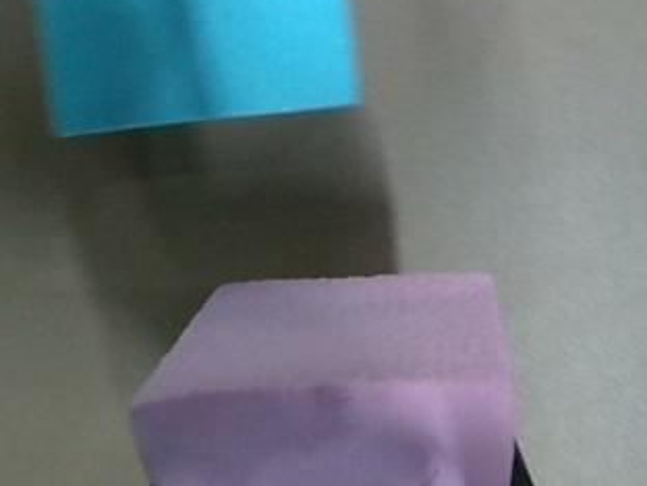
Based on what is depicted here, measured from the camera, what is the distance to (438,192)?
0.220 m

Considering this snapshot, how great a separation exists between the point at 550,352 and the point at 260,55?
0.414 feet

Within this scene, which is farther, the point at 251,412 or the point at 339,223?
the point at 339,223

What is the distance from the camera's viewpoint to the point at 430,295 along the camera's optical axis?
0.154m

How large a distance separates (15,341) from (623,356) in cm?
17.0

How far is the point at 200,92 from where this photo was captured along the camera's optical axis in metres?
0.157

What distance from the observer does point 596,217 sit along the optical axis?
0.221 m

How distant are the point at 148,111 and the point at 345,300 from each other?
0.053 m

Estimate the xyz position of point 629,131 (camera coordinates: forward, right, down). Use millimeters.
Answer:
(216, 86, -31)

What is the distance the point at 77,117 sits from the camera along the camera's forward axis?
0.520 ft

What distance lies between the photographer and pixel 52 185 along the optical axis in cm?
22.2

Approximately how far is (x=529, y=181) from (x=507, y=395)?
114mm

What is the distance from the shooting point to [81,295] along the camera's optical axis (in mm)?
228

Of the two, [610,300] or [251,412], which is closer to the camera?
[251,412]

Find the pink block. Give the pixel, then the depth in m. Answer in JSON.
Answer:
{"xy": [324, 460], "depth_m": 0.120}

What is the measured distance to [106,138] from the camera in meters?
0.219

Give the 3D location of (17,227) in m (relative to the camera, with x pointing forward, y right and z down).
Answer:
(0.224, -0.081, -0.005)
